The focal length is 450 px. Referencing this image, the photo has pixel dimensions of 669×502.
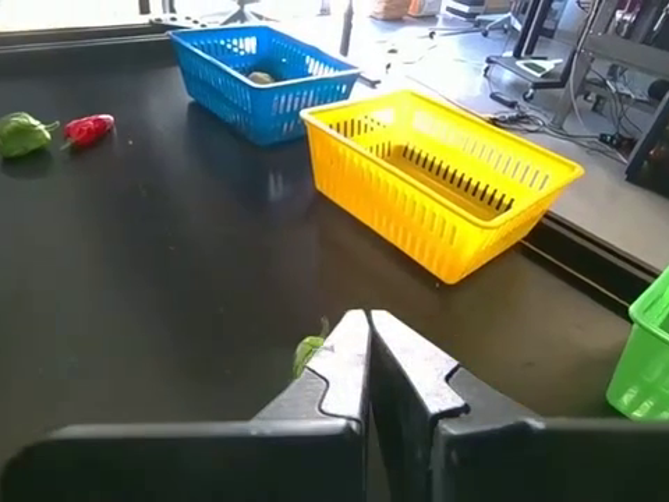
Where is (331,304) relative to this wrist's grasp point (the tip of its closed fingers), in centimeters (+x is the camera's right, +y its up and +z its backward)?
(-1.2, -1.0, -14.1)

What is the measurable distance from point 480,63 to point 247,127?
3.96 metres

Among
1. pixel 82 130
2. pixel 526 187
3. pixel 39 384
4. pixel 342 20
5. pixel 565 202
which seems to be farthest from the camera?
pixel 342 20

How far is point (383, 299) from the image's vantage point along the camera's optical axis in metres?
0.26

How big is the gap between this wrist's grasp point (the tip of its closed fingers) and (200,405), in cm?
11.9

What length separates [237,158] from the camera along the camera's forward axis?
1.205 ft

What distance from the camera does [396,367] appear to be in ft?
0.25

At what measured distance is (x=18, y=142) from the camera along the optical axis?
32.3 cm

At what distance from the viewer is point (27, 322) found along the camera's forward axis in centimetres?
21.7

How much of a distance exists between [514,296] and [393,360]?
0.22 metres

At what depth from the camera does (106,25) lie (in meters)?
0.54

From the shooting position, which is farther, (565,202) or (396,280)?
(565,202)

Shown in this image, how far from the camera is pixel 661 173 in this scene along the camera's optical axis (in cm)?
234.0

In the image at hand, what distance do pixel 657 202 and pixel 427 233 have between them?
254.4cm

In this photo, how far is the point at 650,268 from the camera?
282 mm

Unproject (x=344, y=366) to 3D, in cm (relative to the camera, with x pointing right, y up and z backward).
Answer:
(0.2, -1.9, -7.5)

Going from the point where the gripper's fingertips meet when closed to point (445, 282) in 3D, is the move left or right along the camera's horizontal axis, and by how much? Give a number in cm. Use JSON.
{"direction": "right", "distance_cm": 5.7}

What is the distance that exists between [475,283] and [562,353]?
0.06m

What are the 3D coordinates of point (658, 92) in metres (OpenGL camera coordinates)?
(1.863, 0.910, -2.616)

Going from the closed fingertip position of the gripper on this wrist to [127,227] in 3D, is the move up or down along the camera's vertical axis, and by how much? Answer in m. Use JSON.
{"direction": "up", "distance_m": 0.034}

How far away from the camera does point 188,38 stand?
0.43 m

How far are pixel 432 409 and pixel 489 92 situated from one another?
3.60 m

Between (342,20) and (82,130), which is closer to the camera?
(82,130)

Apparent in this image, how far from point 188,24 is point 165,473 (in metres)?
0.64

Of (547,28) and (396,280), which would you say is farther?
(547,28)

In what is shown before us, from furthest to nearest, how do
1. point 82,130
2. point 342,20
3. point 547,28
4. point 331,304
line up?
point 547,28 → point 342,20 → point 82,130 → point 331,304

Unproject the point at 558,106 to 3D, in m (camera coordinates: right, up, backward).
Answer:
(1.512, 0.974, -3.082)
